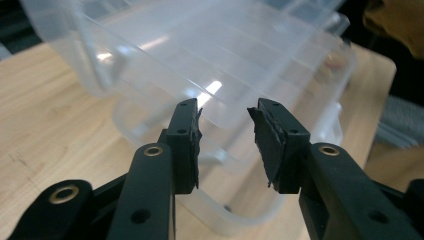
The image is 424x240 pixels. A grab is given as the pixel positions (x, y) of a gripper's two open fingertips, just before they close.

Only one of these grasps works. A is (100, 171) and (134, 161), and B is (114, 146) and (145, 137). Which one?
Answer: B

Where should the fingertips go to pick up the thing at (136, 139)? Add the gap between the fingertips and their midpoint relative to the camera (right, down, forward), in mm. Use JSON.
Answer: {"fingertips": [[110, 144], [144, 132]], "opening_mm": 36, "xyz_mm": [-91, 19, 234]}

